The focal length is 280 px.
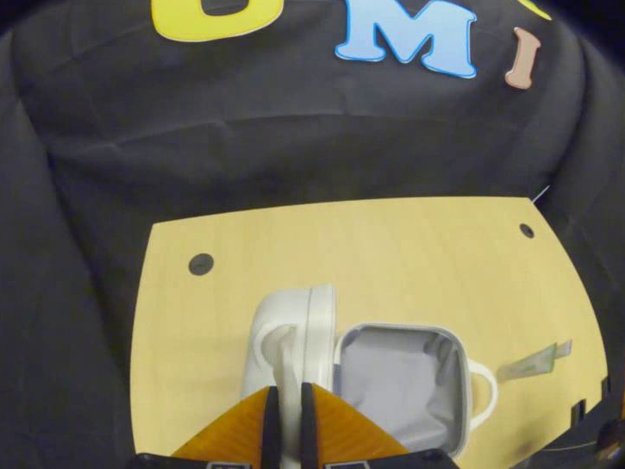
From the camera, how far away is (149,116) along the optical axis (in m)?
0.630

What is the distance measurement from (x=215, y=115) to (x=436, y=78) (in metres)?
0.638

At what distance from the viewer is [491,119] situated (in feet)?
2.339

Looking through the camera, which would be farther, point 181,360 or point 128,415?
point 128,415

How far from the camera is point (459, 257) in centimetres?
63.3

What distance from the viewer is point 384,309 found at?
529 millimetres

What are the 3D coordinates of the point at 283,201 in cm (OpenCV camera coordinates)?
(-9.6, -12.7, 91.2)

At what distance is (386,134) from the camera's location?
2.491 feet

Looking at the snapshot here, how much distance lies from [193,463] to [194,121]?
2.694 feet

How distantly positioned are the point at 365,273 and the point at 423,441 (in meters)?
0.406

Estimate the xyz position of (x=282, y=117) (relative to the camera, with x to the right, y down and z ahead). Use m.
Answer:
(-0.076, -0.371, 0.703)

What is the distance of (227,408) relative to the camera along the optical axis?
1.209 feet

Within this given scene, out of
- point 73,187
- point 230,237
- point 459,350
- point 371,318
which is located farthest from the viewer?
point 73,187

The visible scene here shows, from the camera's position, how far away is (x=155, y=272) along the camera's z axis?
55.6 centimetres

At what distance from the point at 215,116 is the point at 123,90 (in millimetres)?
303

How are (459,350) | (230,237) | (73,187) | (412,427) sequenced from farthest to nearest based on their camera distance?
(73,187) > (230,237) > (459,350) > (412,427)

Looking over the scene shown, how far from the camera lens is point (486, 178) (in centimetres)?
89.6

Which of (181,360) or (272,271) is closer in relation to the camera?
(181,360)

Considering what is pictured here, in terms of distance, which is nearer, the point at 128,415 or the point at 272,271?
the point at 272,271

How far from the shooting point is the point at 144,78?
1.755 feet

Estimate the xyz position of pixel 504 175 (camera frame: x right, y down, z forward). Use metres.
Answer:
(0.763, -0.291, 0.880)

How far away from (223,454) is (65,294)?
1042mm

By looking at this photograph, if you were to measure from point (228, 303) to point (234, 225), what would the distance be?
237mm
